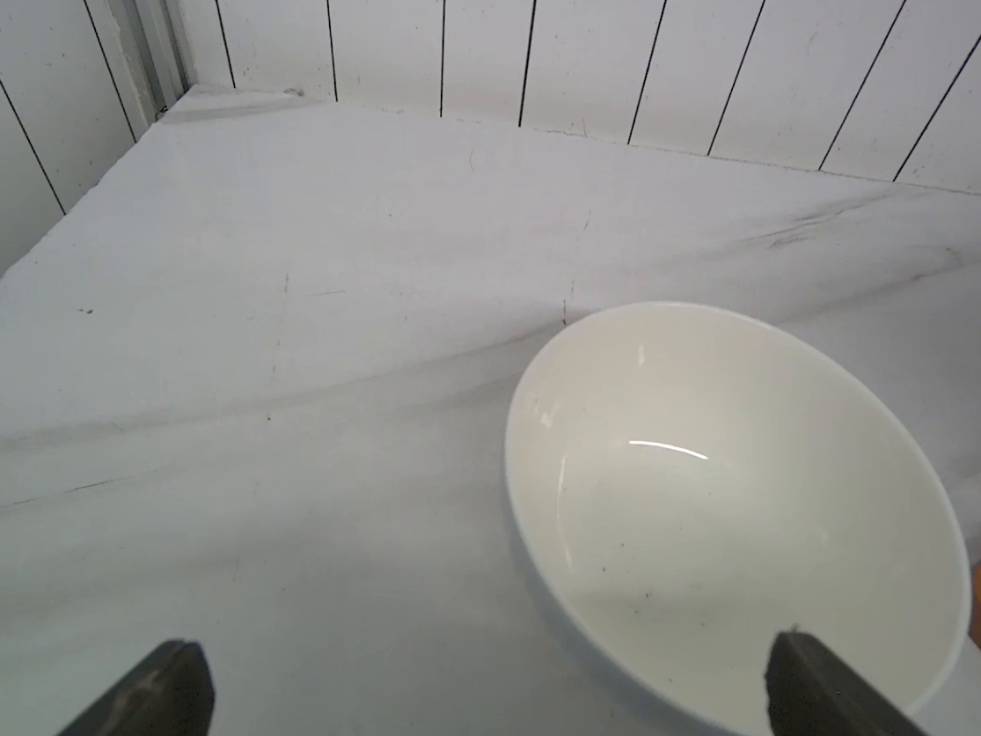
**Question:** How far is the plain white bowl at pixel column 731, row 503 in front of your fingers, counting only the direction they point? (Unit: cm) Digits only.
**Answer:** 9

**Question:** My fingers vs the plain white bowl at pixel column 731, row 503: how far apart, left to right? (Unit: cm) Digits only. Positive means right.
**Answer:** 9

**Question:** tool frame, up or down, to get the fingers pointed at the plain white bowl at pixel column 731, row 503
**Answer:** down

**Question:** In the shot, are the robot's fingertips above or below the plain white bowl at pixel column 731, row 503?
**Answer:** below

